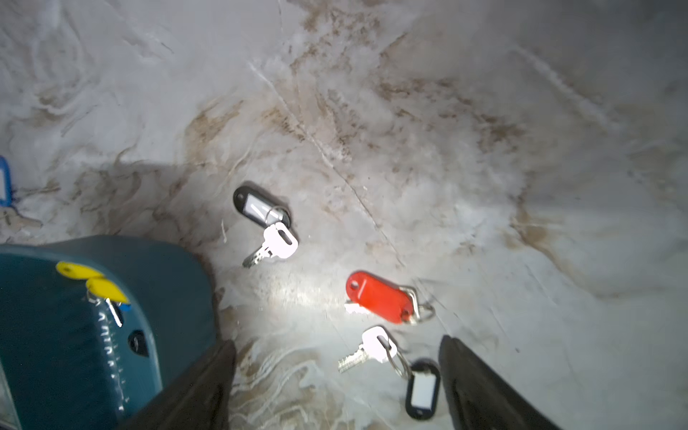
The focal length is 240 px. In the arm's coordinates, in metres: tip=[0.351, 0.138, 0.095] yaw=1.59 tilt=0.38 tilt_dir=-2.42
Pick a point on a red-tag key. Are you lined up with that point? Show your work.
Red-tag key: pixel (380, 296)
Spot straight below the gripper: (369, 269)
Offset right in the image ≈ 0.009 m
Offset up in the image ≈ -0.016 m
Image right, in the arm's axes = (cos(yaw), sin(yaw)) = (cos(1.59), sin(1.59)) = (-0.019, 1.000)
Image up, in the arm's axes = (-sin(yaw), cos(yaw)) = (-1.000, -0.019)
Move = offset right × image right + offset up × image up = 0.009 × (-0.019, 1.000) + (-0.016) × (-1.000, -0.019) = (0.016, 0.009) m
Target = tip + move = (0.351, 0.138) + (0.016, 0.009) = (0.367, 0.147) m
Distance to move = √(0.016² + 0.009²) = 0.018 m
Lined up (within 0.02 m)? 0.018 < 0.02, so yes
